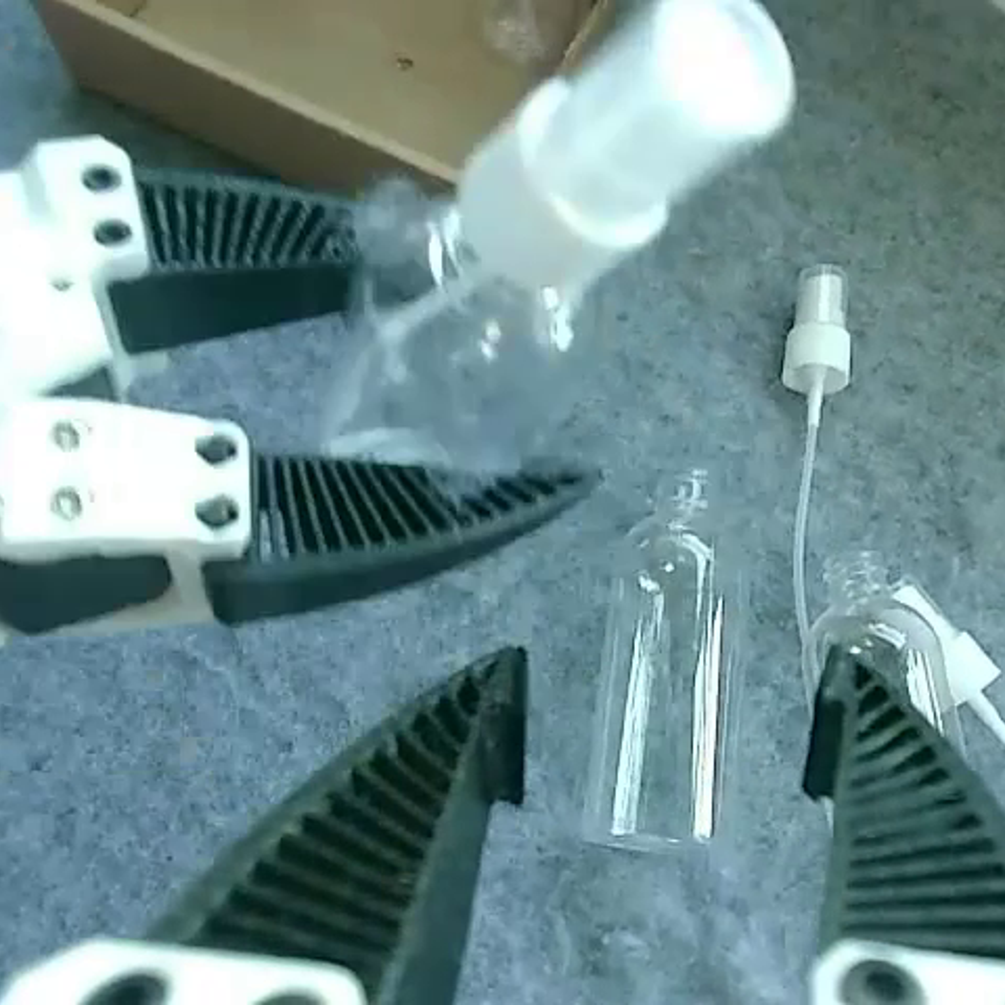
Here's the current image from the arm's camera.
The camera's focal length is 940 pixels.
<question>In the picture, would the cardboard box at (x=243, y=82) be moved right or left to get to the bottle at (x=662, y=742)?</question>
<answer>right</answer>
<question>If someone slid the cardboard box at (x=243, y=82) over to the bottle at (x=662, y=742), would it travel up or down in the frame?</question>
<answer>down</answer>
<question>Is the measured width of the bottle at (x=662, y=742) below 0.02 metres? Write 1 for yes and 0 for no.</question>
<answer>0</answer>
